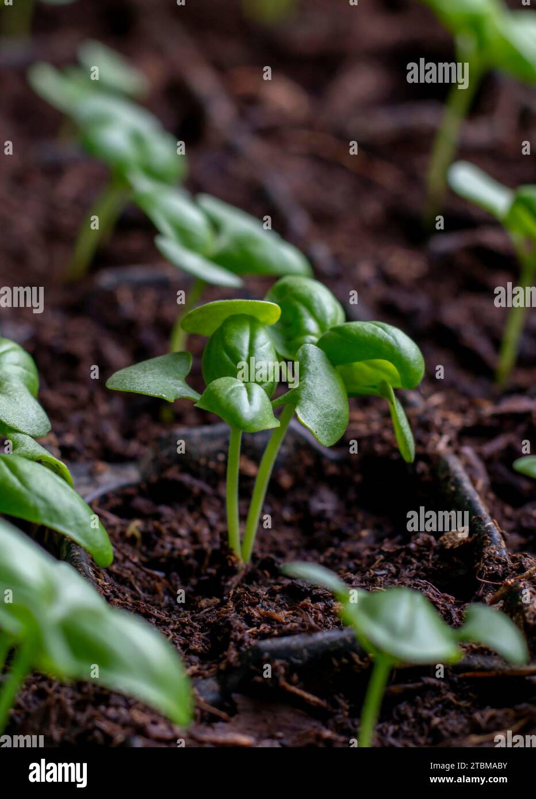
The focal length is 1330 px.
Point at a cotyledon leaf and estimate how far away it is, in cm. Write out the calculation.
Location: (318, 396)
Edges: (306, 344), (330, 446)
Size in pixels = √((330 − 306)² + (446 − 344)²) = 105 px
True size ≈ 1.0 cm
Distance = focal length × true size ÷ size in pixels = 1330 × 1.0 ÷ 105 = 12.7 cm
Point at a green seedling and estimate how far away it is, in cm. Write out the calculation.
Location: (262, 370)
Edges: (108, 387), (418, 348)
Size in pixels = √((418 − 108)² + (387 − 348)²) = 312 px
True size ≈ 3.2 cm
Distance = focal length × true size ÷ size in pixels = 1330 × 3.2 ÷ 312 = 13.6 cm
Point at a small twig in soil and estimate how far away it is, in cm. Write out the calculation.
Location: (477, 517)
Edges: (441, 453), (504, 577)
Size in pixels = √((504 − 441)² + (577 − 453)²) = 139 px
True size ≈ 1.6 cm
Distance = focal length × true size ÷ size in pixels = 1330 × 1.6 ÷ 139 = 15.3 cm
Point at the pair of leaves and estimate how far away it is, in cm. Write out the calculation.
Location: (414, 622)
Edges: (283, 569), (527, 653)
Size in pixels = √((527 − 283)² + (653 − 569)²) = 258 px
True size ≈ 2.2 cm
Distance = focal length × true size ÷ size in pixels = 1330 × 2.2 ÷ 258 = 11.3 cm
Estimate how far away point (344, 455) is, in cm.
17.1
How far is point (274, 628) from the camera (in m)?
0.136
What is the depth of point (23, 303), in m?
0.211
